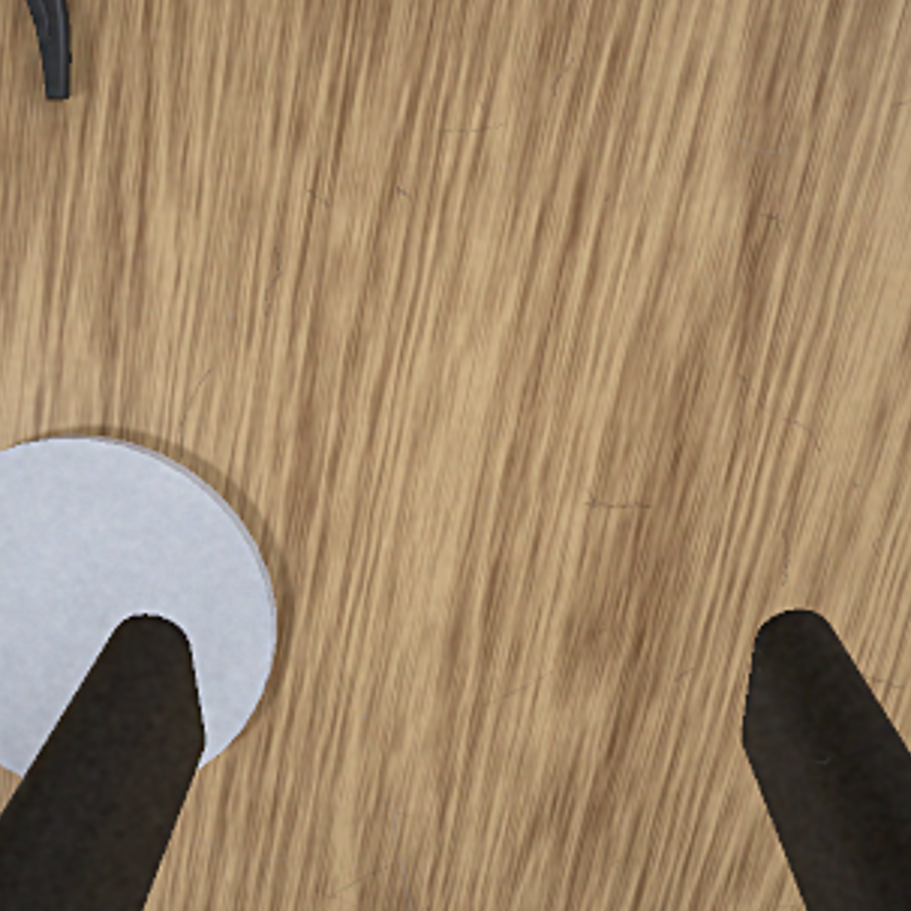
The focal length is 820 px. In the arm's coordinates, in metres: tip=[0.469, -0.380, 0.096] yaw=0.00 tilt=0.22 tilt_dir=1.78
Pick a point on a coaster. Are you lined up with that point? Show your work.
Coaster: at (67, 578)
Going straight down, the gripper lands at: (491, 465)
Gap right in the picture ~ -0.105 m
Gap up in the picture ~ -0.028 m
Picture right, in the arm's axes = (cos(yaw), sin(yaw)) = (cos(0.00), sin(0.00)) = (1.000, 0.000)
Picture up, in the arm's axes = (-sin(yaw), cos(yaw)) = (0.000, 1.000)
Move = gap right * picture right + gap up * picture up = -0.105 * (1.000, 0.000) + (-0.028) * (0.000, 1.000) = (-0.105, -0.028) m
Target = tip + move = (0.469, -0.380) + (-0.105, -0.028) = (0.364, -0.408) m
Distance to move = sqrt((-0.105)**2 + (-0.028)**2) = 0.109 m
Lined up (within 0.02 m)? 0.109 >= 0.02, so no
